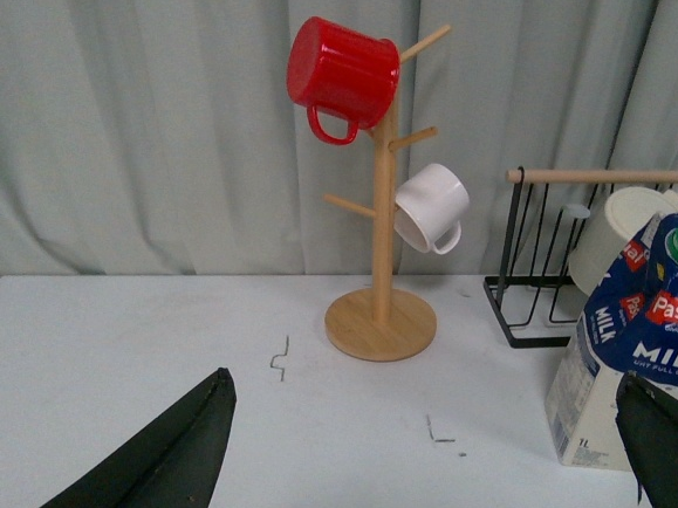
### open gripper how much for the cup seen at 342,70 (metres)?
Around 0.088 metres, I'd say.

